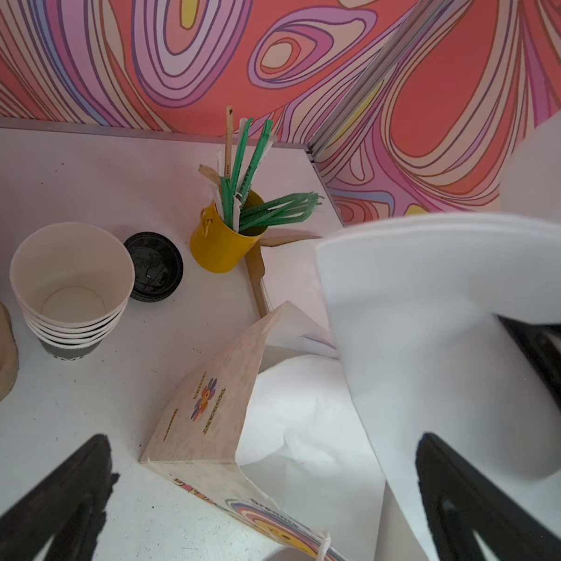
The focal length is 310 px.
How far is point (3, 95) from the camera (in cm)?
45.9
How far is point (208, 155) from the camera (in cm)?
65.5
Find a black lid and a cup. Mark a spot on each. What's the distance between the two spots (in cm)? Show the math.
Black lid: at (156, 258), depth ≈ 46.7 cm
Cup: at (219, 246), depth ≈ 48.6 cm
Offset in the image plane ≈ 9.2 cm
Depth offset = 48.6 − 46.7 = 1.9 cm
Straight-line distance = √(offset in the image plane² + depth offset²) = √(9.2² + 1.9²) = 9.4 cm
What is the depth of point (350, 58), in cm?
70.2
